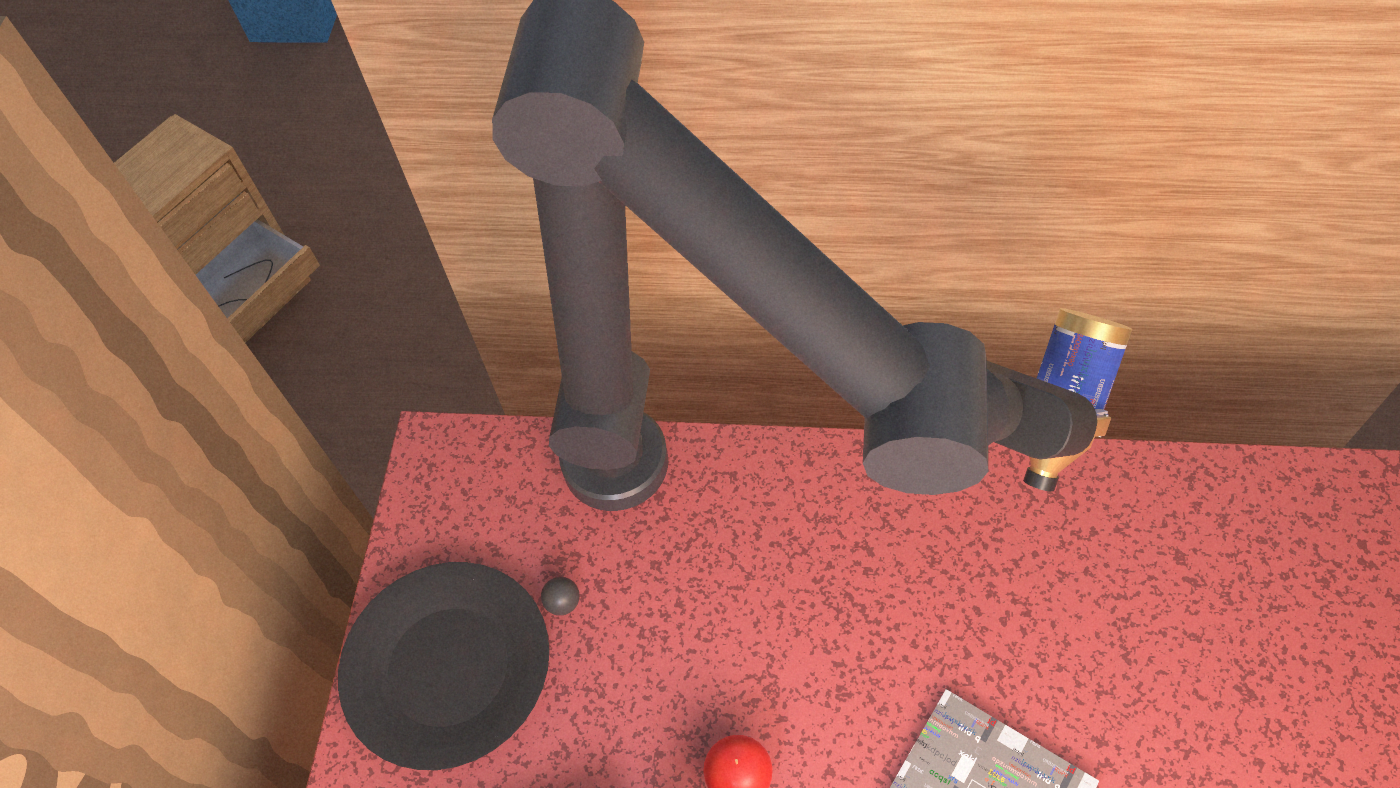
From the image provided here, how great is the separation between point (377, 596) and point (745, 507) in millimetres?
399

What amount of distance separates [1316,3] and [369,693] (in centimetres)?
111.3

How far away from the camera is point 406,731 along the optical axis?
3.684ft

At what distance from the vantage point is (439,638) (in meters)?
1.176

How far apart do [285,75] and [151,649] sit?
2.157 metres

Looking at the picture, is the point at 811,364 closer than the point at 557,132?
No

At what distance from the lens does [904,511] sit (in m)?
1.220

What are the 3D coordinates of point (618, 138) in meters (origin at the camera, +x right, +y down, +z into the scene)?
(-0.054, -0.169, 0.753)

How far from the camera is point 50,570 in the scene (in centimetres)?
94.0

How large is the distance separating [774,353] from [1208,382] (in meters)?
0.602

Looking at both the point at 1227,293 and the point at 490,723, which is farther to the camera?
the point at 1227,293

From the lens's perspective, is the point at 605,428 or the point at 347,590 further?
the point at 347,590

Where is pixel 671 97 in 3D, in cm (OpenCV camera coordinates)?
(-3.0, -31.3, 120.0)

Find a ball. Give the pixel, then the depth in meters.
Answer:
(560, 596), 1.155 meters

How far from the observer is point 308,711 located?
144.3 cm

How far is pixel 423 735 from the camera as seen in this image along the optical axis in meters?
1.120

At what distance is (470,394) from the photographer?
2.358 meters

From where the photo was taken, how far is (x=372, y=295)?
251.0cm
